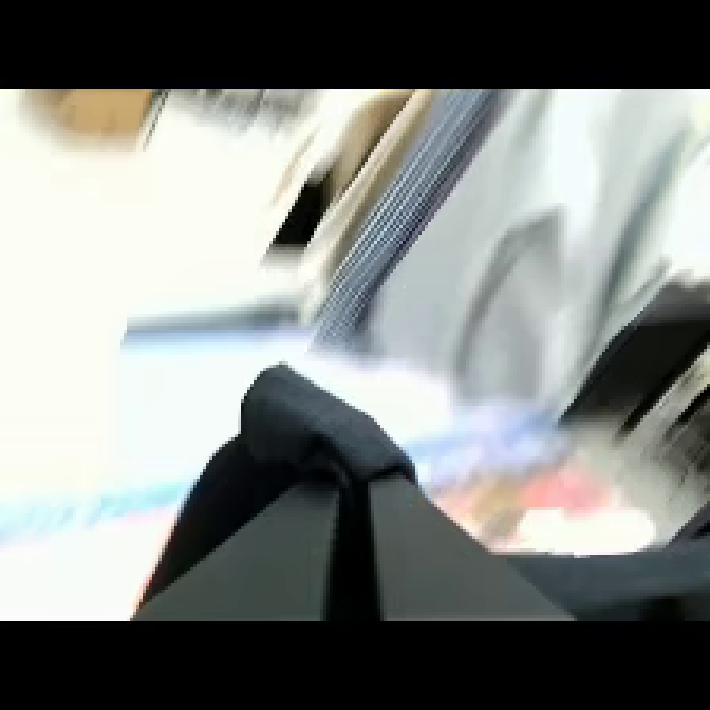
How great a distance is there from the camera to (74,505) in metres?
0.816

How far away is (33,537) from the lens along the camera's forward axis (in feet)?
2.524

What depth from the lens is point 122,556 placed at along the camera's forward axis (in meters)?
0.787

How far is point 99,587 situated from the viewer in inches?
29.54

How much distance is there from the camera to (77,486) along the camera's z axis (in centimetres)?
83.8

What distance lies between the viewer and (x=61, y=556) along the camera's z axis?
763 millimetres

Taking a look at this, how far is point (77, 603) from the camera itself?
0.731 metres

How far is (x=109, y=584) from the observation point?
75.6 centimetres
